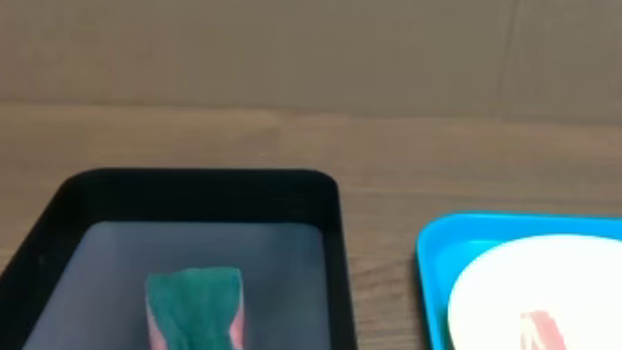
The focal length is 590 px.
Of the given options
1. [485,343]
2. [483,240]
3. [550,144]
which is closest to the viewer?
[485,343]

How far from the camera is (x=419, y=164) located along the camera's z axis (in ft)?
1.716

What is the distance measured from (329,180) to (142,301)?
0.145 meters

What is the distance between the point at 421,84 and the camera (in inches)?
23.90

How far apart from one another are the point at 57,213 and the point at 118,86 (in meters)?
0.279

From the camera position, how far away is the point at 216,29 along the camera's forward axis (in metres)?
0.594

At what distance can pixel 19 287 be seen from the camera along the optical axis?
1.057 ft

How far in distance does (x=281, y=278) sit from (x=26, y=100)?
16.45 inches

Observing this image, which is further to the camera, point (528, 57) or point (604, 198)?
point (528, 57)

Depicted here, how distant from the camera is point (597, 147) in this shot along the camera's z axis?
55.7 centimetres

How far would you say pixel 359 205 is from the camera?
0.459 meters

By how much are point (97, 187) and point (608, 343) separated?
340 mm

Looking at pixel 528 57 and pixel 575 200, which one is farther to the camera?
pixel 528 57

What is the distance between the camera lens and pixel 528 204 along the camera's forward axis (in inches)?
18.29

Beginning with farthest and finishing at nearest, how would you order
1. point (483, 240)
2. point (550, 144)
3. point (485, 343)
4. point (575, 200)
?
1. point (550, 144)
2. point (575, 200)
3. point (483, 240)
4. point (485, 343)

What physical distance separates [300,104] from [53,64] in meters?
0.261

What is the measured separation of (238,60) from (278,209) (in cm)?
23.5

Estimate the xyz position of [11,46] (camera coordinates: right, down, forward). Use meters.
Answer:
(-0.309, -0.133, 0.614)

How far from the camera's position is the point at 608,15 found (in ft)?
1.857

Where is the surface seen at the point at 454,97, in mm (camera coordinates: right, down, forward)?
(148, -80, 611)

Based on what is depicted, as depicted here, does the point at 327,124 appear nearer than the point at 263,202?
No

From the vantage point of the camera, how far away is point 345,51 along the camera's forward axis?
59.7cm

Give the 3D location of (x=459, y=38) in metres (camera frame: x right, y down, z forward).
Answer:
(0.147, -0.134, 0.584)
